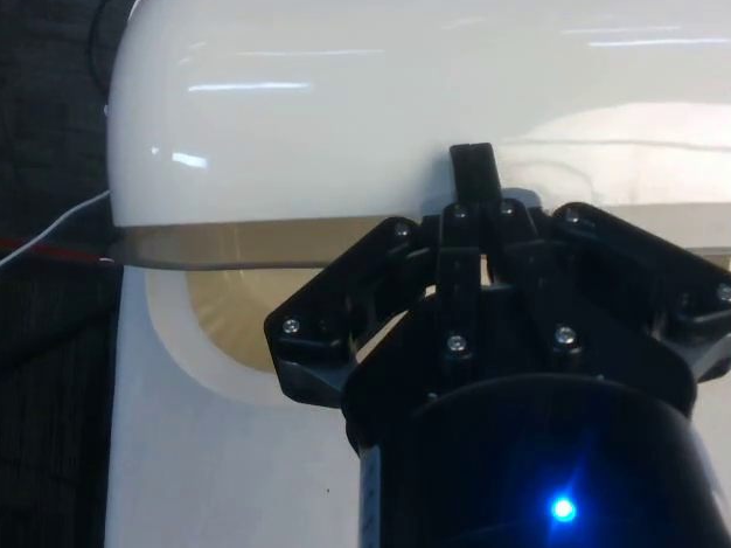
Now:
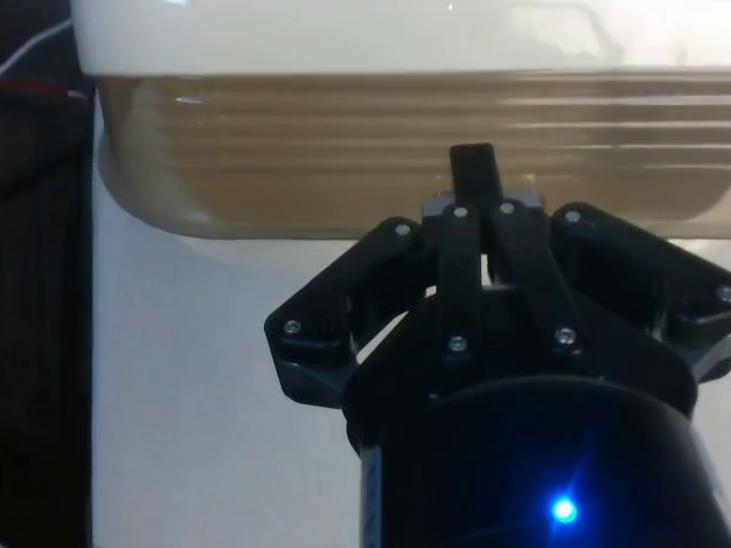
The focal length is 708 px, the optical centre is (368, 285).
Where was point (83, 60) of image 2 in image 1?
[116, 217]
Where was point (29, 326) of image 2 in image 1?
[44, 487]
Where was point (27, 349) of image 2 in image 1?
[39, 512]
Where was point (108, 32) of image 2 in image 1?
[141, 193]
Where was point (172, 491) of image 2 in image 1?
out of view
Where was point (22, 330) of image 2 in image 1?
[36, 491]
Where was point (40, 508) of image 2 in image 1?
out of view
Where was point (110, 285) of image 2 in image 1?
[127, 434]
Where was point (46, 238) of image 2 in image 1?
[67, 397]
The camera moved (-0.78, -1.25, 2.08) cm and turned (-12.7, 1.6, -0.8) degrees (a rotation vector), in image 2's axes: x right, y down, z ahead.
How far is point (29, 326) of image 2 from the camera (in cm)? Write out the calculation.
Match in image 1: (44, 487)
Lens distortion: small
Corrected for the turn = (44, 487) rotated by (12.7, -1.6, 0.8) degrees = (30, 322)
Shift in y = 322 - 326 = -4 px, too small to triangulate
Depth by eye ≈ 147.9 cm
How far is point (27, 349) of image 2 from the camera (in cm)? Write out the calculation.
Match in image 1: (39, 512)
Lens distortion: small
Corrected for the turn = (39, 512) rotated by (12.7, -1.6, 0.8) degrees = (28, 345)
Shift in y = 345 - 349 = -4 px, too small to triangulate
Depth by eye ≈ 150.1 cm
